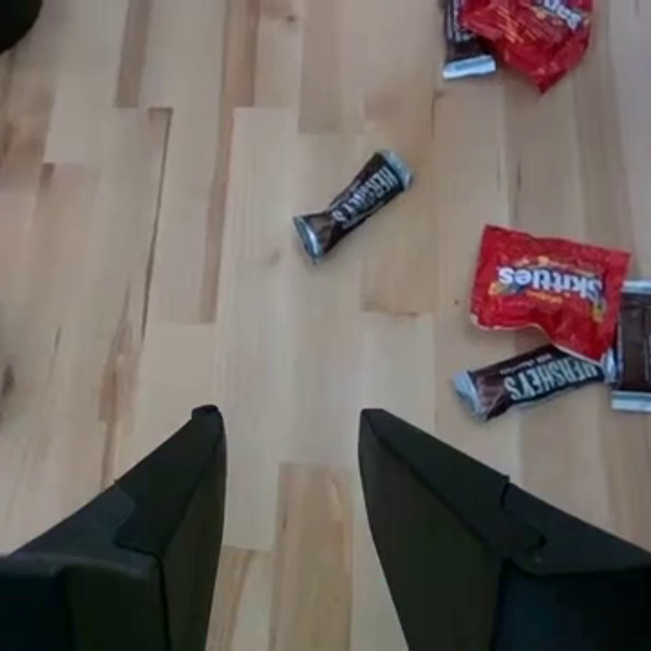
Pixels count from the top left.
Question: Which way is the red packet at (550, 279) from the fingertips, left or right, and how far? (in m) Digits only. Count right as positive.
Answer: +0.166

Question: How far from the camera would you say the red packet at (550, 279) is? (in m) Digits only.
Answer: 0.332

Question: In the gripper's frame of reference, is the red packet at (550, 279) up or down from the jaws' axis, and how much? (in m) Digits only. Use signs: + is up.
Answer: -0.030

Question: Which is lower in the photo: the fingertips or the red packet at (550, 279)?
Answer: the fingertips

